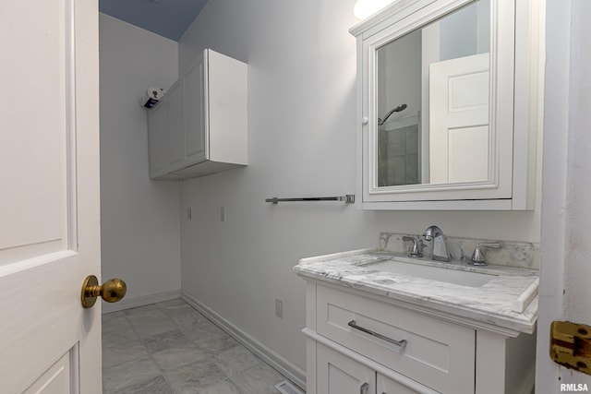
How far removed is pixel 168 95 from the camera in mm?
2535

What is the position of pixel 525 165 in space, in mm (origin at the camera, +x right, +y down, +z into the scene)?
(665, -91, 827)

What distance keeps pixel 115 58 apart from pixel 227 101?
169cm

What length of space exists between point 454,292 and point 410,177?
542mm

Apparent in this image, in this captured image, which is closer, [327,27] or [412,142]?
[412,142]

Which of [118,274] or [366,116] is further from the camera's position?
[118,274]

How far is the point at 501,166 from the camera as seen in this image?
0.87 meters

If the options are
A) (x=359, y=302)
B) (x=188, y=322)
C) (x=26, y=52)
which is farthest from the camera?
(x=188, y=322)

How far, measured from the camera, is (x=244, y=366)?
184 centimetres

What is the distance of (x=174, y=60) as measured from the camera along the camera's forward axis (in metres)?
3.20

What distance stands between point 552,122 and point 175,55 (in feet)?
11.9

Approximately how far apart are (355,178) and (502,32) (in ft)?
2.37

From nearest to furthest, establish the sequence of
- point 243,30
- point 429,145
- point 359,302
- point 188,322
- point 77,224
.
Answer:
point 77,224, point 359,302, point 429,145, point 243,30, point 188,322

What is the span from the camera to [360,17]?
49.8 inches

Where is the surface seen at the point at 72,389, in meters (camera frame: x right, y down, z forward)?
(-0.42, 0.36, 0.54)

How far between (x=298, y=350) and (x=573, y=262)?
1.57 m

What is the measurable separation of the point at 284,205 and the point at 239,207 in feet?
1.86

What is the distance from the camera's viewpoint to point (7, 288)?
360 mm

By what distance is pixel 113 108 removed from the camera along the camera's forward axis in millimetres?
2840

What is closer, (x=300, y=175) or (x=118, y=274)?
(x=300, y=175)

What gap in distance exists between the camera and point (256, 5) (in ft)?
6.61

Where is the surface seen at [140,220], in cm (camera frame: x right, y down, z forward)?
(-163, 25, 301)

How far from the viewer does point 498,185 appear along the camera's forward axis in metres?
0.87
